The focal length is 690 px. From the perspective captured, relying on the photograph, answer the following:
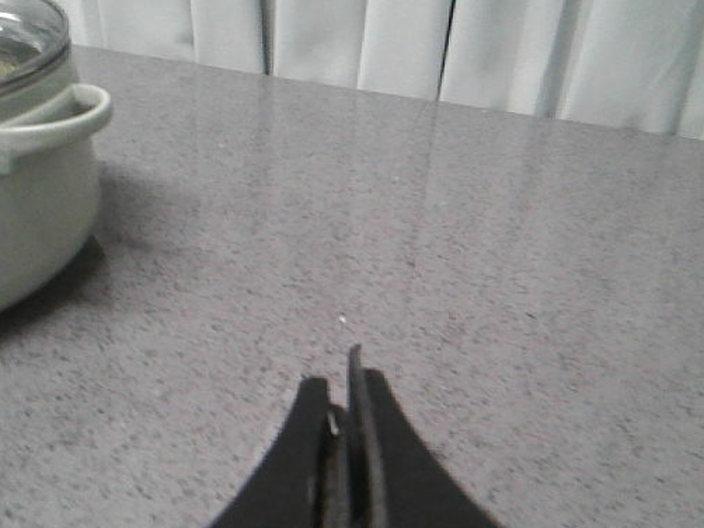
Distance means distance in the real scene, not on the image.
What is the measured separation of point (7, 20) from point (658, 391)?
0.45m

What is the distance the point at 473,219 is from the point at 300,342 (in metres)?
0.20

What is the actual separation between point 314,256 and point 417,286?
0.241 feet

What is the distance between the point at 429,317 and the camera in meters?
0.43

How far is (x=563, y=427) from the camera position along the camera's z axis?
36.2 cm

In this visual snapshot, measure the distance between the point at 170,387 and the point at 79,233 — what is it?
0.12m

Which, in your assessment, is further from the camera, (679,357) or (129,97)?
(129,97)

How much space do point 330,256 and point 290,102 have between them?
289mm

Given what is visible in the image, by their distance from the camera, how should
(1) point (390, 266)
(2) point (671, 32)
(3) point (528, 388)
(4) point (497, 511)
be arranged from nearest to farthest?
(4) point (497, 511)
(3) point (528, 388)
(1) point (390, 266)
(2) point (671, 32)

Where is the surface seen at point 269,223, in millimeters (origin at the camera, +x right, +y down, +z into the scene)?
(-61, -30, 507)

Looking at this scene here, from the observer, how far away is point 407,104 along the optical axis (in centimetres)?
73.1

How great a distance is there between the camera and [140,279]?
1.432ft

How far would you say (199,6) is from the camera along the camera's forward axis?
2.479 feet

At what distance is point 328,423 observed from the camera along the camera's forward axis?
0.10m

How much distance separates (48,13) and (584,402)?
15.10 inches

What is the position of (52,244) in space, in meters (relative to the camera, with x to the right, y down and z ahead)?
(-0.169, -0.011, 0.387)

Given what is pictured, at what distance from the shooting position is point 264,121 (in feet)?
2.19

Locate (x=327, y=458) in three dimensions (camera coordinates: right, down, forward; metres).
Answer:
(-0.003, 0.025, 0.089)

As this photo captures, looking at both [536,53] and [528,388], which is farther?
[536,53]

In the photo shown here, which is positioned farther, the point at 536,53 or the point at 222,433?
the point at 536,53

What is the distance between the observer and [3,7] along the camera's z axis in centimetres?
43.9

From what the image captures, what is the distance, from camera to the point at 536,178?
1.985ft

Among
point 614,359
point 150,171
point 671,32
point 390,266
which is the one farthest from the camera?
point 671,32
